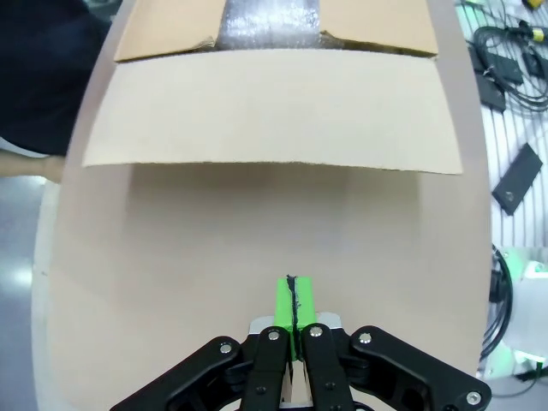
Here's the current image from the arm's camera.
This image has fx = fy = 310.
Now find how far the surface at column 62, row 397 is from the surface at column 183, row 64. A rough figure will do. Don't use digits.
Fifty centimetres

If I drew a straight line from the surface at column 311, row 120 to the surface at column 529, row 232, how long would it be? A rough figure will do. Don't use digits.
Fifty-one centimetres

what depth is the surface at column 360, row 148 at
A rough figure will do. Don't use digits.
Twenty-three centimetres

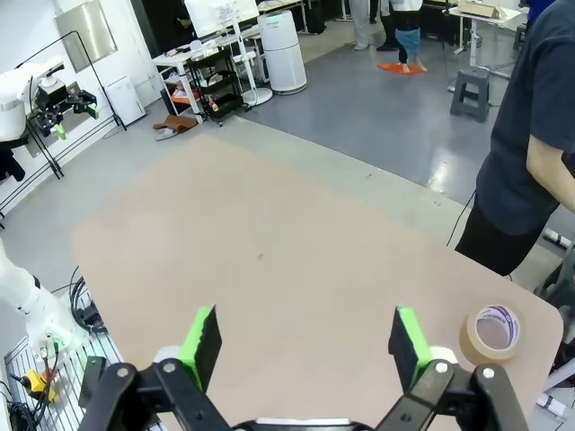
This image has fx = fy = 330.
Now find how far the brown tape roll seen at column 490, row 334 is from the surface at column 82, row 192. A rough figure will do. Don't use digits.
Three hundred thirty centimetres

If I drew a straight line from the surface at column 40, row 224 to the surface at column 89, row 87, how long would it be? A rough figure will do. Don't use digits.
One hundred seventy-seven centimetres

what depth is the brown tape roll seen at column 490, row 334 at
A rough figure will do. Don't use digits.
Forty-four centimetres

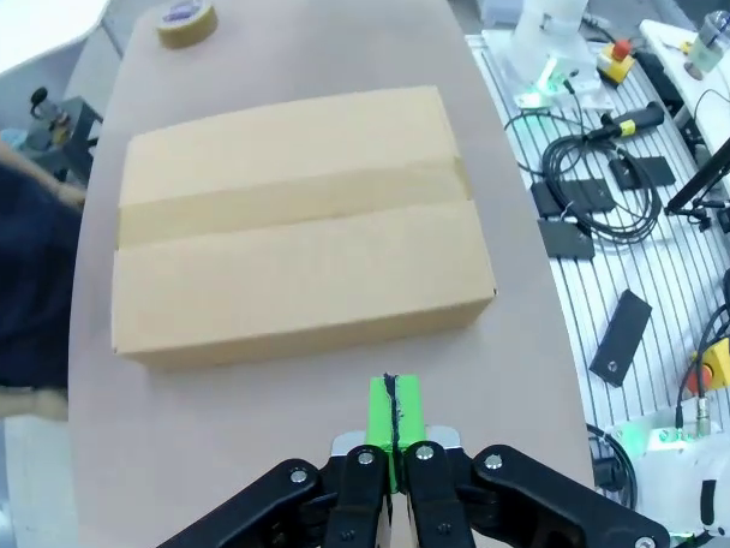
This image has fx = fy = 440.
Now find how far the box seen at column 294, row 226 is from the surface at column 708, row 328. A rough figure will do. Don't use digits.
Sixty-six centimetres

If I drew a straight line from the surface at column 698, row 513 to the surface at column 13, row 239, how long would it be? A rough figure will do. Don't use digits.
Ninety-two centimetres

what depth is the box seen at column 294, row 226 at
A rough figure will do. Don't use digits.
Thirty-nine centimetres

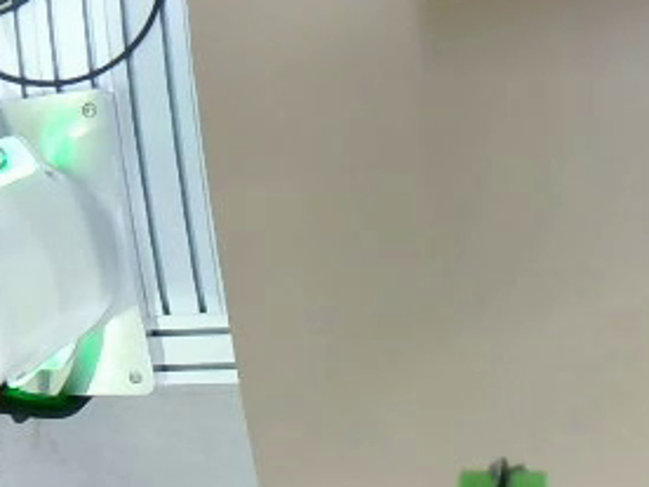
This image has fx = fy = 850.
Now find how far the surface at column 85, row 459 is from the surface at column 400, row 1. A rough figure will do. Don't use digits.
One hundred forty-three centimetres

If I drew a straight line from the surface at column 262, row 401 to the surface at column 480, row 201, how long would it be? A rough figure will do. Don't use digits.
Seventeen centimetres

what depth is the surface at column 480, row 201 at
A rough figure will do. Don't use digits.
Forty-three centimetres

